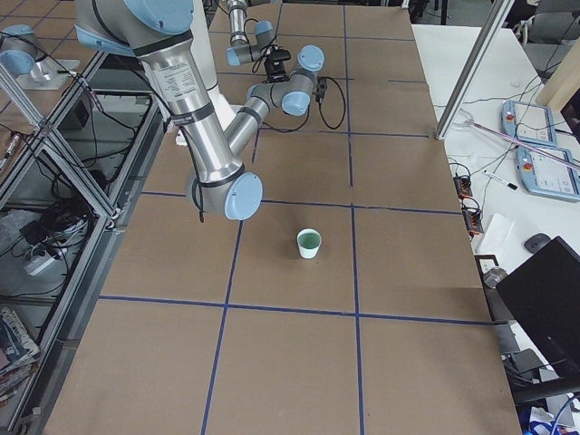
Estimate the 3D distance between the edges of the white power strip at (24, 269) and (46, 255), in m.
0.133
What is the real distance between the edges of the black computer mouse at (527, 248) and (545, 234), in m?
0.112
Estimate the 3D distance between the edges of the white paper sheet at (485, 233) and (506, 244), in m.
0.084
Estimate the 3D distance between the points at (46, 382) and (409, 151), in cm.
205.4
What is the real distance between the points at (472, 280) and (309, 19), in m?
1.778
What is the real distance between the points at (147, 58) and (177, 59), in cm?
5.2
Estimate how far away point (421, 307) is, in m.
1.023
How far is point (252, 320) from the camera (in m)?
0.998
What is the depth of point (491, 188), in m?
1.425
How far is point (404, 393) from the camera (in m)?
0.887
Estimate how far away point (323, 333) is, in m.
0.978
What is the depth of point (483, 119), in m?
1.686
